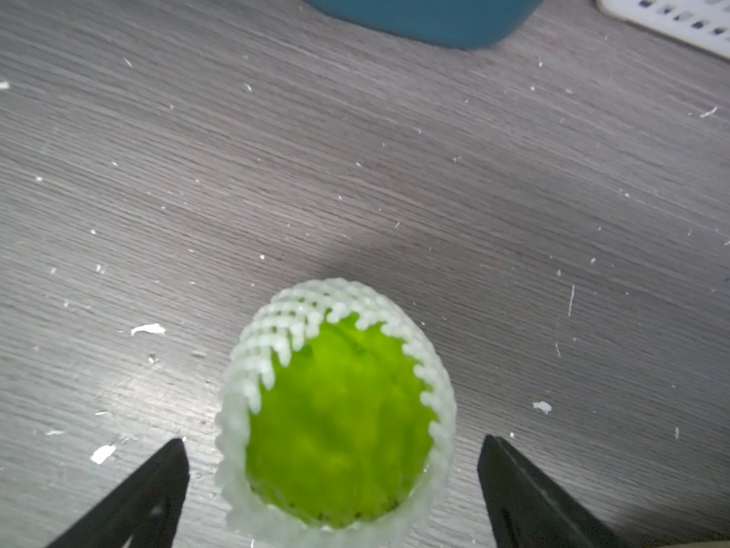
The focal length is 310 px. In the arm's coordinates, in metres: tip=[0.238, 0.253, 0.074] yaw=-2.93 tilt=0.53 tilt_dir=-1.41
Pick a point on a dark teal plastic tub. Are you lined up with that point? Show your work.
Dark teal plastic tub: pixel (453, 23)
Where the gripper would land: (339, 392)
Offset right in the image ≈ 0.053 m
Offset up in the image ≈ 0.167 m
Image right, in the arm's axes = (cos(yaw), sin(yaw)) = (cos(-2.93), sin(-2.93)) = (-0.978, -0.210)
Image up, in the arm's axes = (-sin(yaw), cos(yaw)) = (0.210, -0.978)
Move = offset right · image right + offset up · image up = 0.053 · (-0.978, -0.210) + 0.167 · (0.210, -0.978) = (-0.017, -0.174) m
New position = tip + move = (0.238, 0.253) + (-0.017, -0.174) = (0.221, 0.079) m
Length of the move = √((-0.017)² + (-0.174)²) = 0.175 m
Lined up (within 0.02 m)? 0.175 ≥ 0.02, so no
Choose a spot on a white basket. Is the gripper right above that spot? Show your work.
White basket: pixel (699, 21)
Where the gripper would land: (339, 392)
Offset right in the image ≈ 0.189 m
Offset up in the image ≈ 0.180 m
Image right, in the arm's axes = (cos(yaw), sin(yaw)) = (cos(-2.93), sin(-2.93)) = (-0.978, -0.210)
Image up, in the arm's axes = (-sin(yaw), cos(yaw)) = (0.210, -0.978)
Move = offset right · image right + offset up · image up = 0.189 · (-0.978, -0.210) + 0.180 · (0.210, -0.978) = (-0.147, -0.216) m
New position = tip + move = (0.238, 0.253) + (-0.147, -0.216) = (0.091, 0.037) m
Length of the move = √((-0.147)² + (-0.216)²) = 0.261 m
Lined up (within 0.02 m)? 0.261 ≥ 0.02, so no
